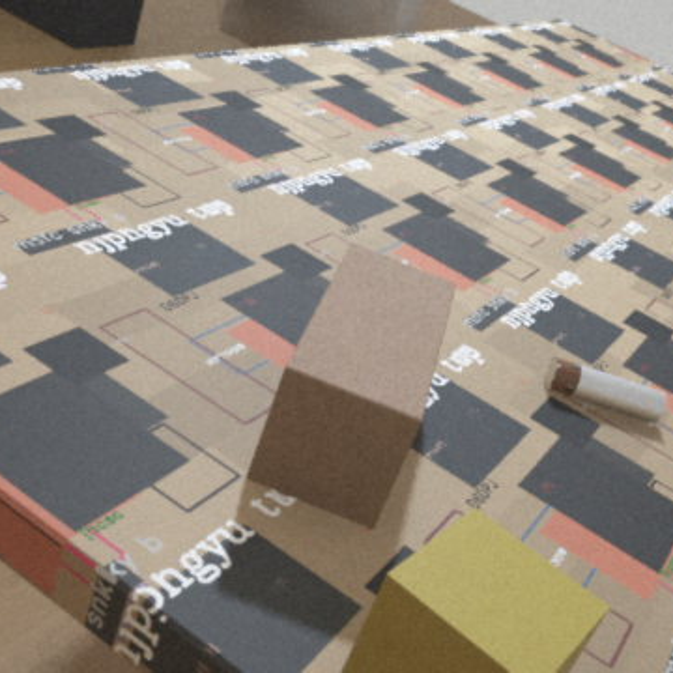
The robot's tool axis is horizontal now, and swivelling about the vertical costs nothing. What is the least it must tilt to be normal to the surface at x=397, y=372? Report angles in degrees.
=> Approx. 90°
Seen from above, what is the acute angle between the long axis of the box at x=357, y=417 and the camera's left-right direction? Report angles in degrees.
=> Approx. 78°
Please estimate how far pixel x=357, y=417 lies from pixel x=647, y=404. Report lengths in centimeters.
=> Approx. 23 cm
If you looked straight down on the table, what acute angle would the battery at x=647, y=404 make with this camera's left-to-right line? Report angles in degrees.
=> Approx. 4°
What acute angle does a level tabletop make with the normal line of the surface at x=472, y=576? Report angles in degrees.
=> Approx. 90°
